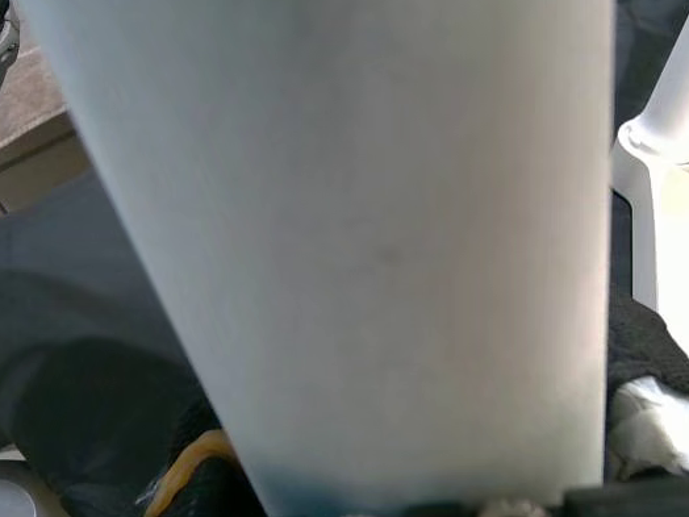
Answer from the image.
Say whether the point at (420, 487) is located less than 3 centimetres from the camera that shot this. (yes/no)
No

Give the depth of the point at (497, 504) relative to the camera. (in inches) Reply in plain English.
In this image, the depth of the point at (497, 504) is roughly 2.3 inches.

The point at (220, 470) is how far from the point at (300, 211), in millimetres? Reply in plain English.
A straight line from the point at (300, 211) to the point at (220, 470) would be 39 millimetres long.

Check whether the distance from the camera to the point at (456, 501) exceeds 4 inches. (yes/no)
No

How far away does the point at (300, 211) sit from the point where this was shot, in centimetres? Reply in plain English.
The estimated depth of the point at (300, 211) from the camera is 5.0 centimetres.

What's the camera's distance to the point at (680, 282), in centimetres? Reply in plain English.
The range from the camera to the point at (680, 282) is 32.5 centimetres.

